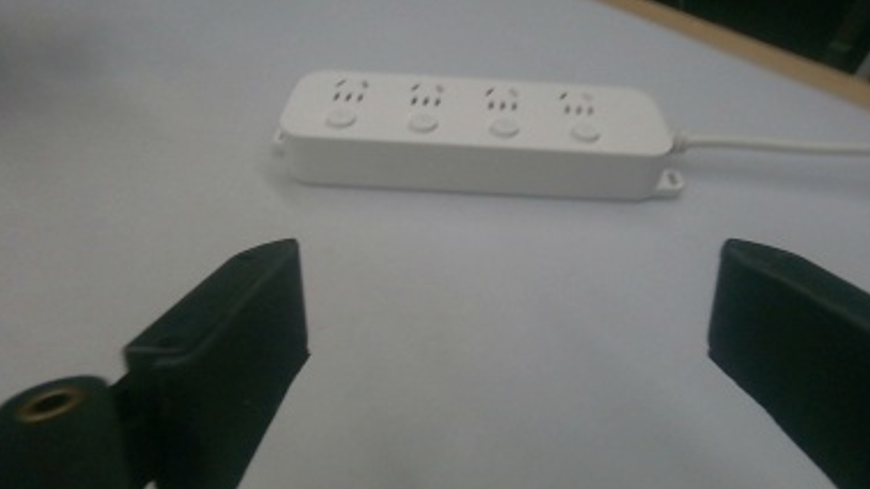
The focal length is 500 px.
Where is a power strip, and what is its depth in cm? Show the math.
Pixel: (379, 132)
Endpoints: (281, 125), (671, 145)
Size in pixels = sqrt((671 - 281)**2 + (145 - 125)**2) = 391 px
Physical size ~ 19.7 cm
Distance = focal length * physical size / size in pixels = 500 * 19.7 / 391 = 25.2 cm
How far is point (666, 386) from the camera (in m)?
0.194
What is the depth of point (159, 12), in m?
0.409
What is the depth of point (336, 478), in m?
0.163
